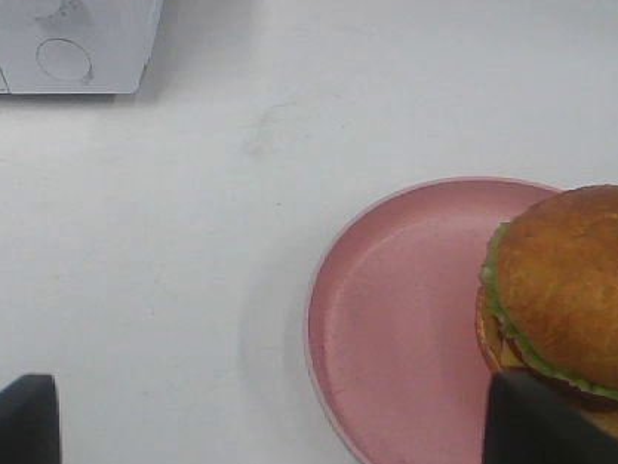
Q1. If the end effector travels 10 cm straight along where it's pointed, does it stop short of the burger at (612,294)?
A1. yes

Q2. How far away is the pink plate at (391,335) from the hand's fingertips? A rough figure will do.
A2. ~28 cm

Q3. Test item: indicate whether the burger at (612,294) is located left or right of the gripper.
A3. right

